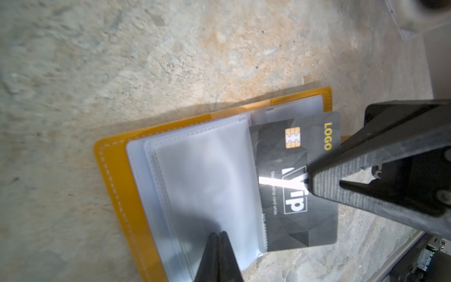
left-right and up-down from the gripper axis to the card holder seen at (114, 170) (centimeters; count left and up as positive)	4.9, 4.6
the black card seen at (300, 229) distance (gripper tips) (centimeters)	5.7
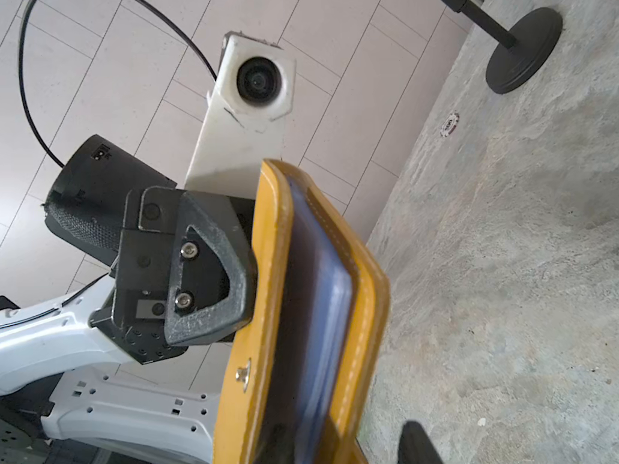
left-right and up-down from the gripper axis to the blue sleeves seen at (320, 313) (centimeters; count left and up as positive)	0.6, 2.3
